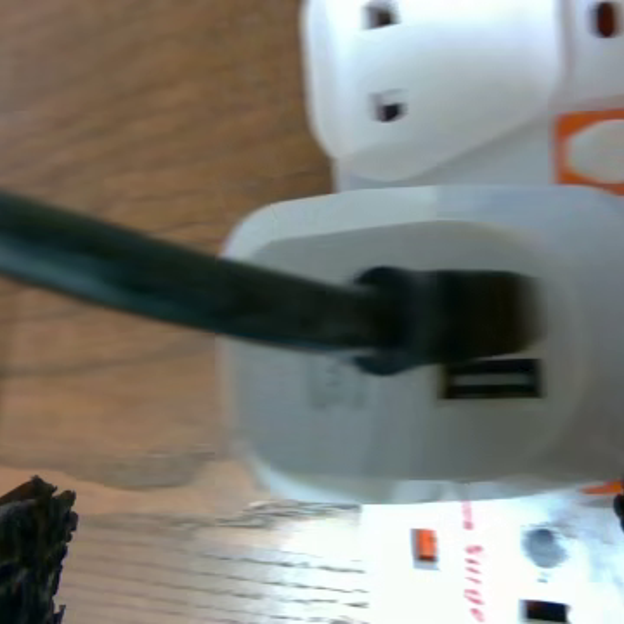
**How far must the end effector travel sideways and vertically to aim directly at the white adapter @ (531,422), in inches? Roughly is fine. Answer in a sentence.**
Correction is 1 inch right and 1 inch up.

